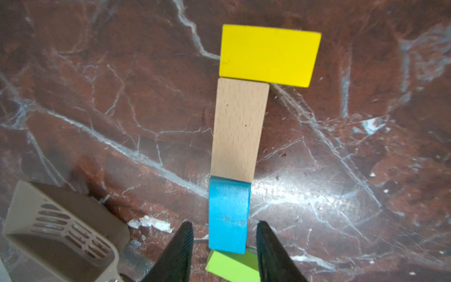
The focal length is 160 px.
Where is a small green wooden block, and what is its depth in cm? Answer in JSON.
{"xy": [234, 266], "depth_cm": 13.3}
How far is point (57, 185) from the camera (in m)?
0.153
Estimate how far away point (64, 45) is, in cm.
11.2
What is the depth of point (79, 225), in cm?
16.2
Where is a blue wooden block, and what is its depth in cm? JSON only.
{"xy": [229, 194], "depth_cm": 11.0}
